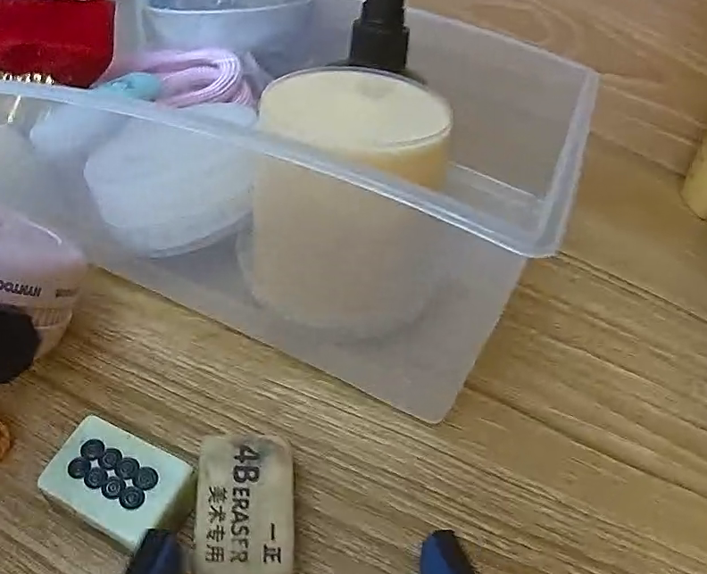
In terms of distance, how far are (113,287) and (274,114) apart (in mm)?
88

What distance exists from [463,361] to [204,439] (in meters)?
0.069

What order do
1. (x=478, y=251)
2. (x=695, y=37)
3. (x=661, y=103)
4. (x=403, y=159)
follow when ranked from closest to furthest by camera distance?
(x=478, y=251) → (x=403, y=159) → (x=695, y=37) → (x=661, y=103)

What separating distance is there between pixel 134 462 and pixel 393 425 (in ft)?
0.244

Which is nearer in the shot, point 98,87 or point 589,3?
point 98,87

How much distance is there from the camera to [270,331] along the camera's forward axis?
16.6 cm

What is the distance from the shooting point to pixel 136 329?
17.2 cm

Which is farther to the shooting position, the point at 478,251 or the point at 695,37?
the point at 695,37

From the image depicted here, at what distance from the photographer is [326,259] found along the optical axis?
0.134 metres

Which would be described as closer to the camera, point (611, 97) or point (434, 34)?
point (434, 34)

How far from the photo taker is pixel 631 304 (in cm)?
21.7

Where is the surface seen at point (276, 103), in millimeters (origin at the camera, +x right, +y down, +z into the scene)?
(-20, -53, 150)

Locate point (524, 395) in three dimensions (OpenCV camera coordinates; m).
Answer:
(0.056, 0.033, 0.171)

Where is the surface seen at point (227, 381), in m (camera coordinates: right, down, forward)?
(-0.038, 0.028, 0.160)

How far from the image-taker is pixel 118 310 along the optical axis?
6.98 inches

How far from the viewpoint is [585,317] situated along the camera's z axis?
20.6 cm

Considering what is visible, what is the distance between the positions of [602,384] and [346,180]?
0.405 ft

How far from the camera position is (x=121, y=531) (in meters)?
0.106

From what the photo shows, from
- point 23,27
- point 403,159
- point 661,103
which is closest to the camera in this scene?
point 403,159

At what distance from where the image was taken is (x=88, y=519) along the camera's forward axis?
10.8 centimetres

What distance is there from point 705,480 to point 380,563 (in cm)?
12.2

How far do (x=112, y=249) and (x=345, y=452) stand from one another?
10.6cm

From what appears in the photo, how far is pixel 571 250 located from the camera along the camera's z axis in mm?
239
